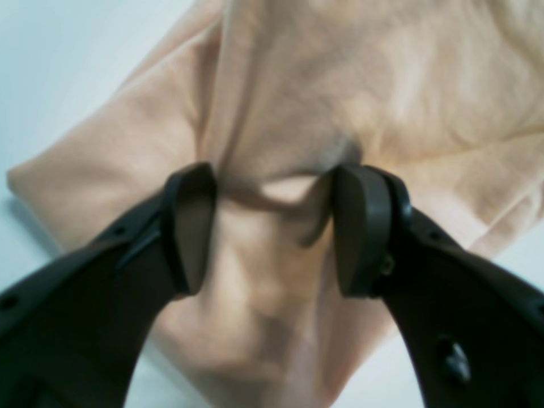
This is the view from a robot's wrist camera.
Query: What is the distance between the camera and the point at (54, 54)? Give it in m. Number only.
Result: 0.116
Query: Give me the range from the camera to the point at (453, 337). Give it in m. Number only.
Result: 0.066
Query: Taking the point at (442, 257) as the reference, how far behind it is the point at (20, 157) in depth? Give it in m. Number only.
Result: 0.046
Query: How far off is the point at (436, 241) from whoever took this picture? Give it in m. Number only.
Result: 0.076
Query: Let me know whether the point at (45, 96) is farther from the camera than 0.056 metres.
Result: Yes.
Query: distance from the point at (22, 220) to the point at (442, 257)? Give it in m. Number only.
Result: 0.144
